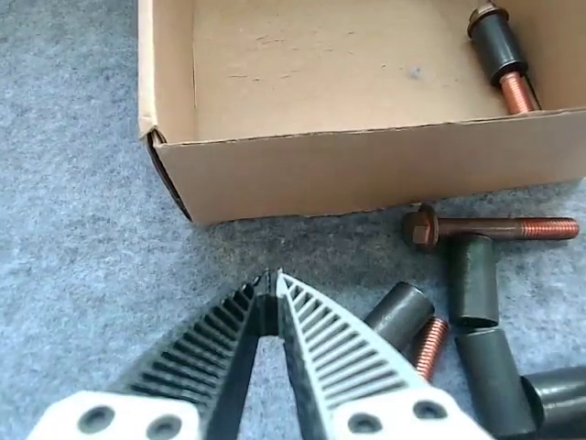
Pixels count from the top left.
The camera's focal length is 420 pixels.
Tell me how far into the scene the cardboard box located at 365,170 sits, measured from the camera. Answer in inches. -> About 5.8in from the camera.
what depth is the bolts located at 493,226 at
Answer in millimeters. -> It's 172mm away.
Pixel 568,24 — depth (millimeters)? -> About 175mm.
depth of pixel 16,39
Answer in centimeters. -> The depth is 21.3cm.
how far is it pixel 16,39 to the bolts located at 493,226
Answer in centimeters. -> Best guess: 24.7cm.
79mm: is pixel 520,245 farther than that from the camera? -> Yes
